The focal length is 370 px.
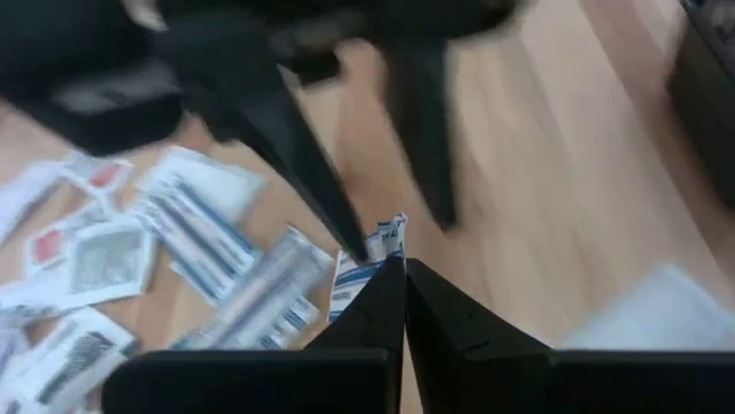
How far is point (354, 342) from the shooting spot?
0.060 m

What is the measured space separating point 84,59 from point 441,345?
5.19 inches

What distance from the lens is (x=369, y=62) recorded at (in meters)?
0.271

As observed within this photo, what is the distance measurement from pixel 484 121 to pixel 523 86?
0.121 feet

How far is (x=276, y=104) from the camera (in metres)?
0.120

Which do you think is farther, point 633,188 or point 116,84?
point 633,188

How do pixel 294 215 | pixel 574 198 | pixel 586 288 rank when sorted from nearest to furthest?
pixel 586 288 < pixel 574 198 < pixel 294 215

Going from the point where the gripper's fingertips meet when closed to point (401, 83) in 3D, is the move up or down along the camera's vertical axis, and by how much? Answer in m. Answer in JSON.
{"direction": "up", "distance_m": 0.065}

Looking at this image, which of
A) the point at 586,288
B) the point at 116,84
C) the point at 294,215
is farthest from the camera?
the point at 294,215

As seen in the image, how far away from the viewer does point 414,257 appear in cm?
18.9

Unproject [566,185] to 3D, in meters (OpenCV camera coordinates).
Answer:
(0.102, -0.012, 0.194)

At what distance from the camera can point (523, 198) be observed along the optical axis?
19.5cm

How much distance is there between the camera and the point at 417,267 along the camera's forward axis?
9.8cm

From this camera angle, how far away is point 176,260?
0.692 feet

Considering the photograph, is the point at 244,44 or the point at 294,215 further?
the point at 294,215

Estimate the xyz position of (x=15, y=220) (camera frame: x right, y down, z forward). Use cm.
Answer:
(-23.9, 0.8, 24.8)

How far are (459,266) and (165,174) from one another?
0.646 feet

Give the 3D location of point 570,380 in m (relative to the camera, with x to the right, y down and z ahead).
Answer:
(0.019, 0.017, 0.036)

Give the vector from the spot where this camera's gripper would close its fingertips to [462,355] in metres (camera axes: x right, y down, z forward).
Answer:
(0.004, 0.005, -0.050)

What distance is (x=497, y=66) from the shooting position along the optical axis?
0.246 meters

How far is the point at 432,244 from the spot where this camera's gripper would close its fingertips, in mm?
84

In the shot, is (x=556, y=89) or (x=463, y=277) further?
(x=556, y=89)

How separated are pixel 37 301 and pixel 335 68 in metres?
0.218

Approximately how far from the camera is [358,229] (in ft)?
0.409

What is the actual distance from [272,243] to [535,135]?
0.528 ft

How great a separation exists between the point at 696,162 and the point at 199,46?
0.233 metres

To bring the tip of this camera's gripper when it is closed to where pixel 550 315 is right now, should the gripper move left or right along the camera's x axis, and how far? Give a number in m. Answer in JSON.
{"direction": "right", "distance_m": 0.069}
